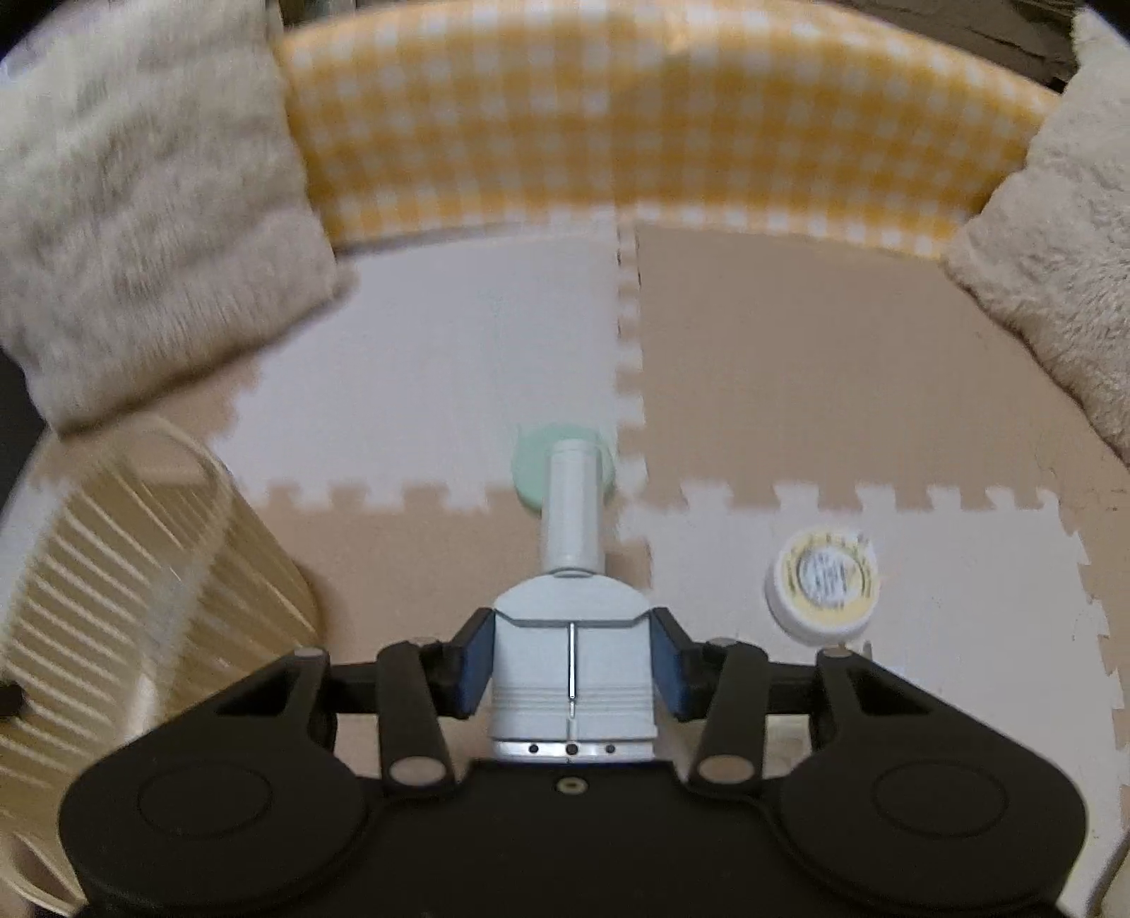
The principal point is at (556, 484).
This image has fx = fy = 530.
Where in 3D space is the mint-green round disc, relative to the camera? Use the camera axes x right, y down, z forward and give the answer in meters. (-0.023, -0.010, 0.256)
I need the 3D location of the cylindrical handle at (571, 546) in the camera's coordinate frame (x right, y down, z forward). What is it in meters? (-0.001, 0.015, 0.142)
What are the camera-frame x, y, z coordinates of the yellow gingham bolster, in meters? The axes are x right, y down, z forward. (0.153, -0.287, 0.307)
